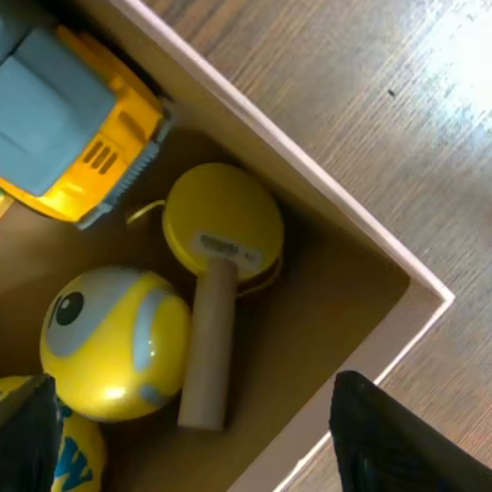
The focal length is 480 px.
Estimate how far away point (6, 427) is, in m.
0.071
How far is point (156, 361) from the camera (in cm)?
16.3
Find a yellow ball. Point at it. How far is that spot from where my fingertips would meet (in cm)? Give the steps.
Where the fingertips would meet: pixel (194, 398), depth ≈ 9.5 cm
Yellow ball: pixel (116, 324), depth ≈ 16.1 cm
Ahead = object depth − fingertip depth = 16.1 − 9.5 = 6.6 cm
Right of the fingertips ≈ -2.7 cm
Down from the fingertips ≈ -0.2 cm
Total distance = √(ahead² + right² + down²) = √(6.6² + (-2.7)² + (-0.2)²) = 7.1 cm
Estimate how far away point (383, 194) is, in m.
0.220
